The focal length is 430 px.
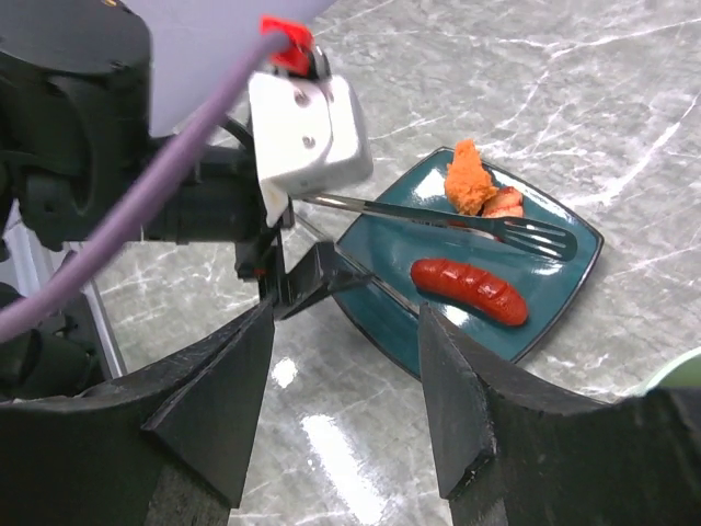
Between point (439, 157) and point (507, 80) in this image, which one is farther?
point (507, 80)

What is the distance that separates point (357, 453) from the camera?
32.8 cm

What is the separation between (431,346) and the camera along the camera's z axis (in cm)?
11.9

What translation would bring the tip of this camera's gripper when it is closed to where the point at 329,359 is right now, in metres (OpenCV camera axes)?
(-0.020, 0.066, 0.220)

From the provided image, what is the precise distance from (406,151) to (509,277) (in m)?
0.179

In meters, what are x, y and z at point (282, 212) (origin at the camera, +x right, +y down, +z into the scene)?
(-0.037, -0.024, 0.210)

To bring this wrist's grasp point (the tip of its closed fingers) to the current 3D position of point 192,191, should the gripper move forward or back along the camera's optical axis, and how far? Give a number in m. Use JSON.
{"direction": "forward", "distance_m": 0.077}

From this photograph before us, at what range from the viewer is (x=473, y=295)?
0.320m

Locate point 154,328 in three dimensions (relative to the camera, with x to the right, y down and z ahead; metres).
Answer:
(-0.211, 0.070, 0.443)

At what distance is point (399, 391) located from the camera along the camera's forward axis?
1.112ft

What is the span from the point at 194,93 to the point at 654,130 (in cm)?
55.7

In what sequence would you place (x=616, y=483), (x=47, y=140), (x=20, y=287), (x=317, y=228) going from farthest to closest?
(x=20, y=287), (x=317, y=228), (x=47, y=140), (x=616, y=483)

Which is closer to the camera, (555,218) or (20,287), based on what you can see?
(555,218)

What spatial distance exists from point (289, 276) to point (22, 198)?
134 mm

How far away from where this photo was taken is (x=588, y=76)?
420 mm

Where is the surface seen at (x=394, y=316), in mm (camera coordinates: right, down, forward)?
(29, 45, 352)

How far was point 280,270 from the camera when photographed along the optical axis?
0.261 meters

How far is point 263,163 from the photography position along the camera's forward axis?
0.179 meters

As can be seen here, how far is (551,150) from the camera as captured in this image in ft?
1.298

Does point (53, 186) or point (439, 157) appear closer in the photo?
point (53, 186)

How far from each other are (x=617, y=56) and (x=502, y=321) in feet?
1.008

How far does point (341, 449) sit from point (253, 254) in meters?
0.172

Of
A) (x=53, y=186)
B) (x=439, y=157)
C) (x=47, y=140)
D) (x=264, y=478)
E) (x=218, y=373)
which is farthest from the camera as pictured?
(x=439, y=157)

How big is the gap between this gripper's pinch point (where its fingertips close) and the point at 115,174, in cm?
12.5

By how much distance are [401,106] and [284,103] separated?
327 millimetres

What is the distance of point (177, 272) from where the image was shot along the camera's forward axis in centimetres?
46.8

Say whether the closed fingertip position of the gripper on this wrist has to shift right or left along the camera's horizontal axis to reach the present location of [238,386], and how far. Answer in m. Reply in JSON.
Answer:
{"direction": "left", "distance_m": 0.025}
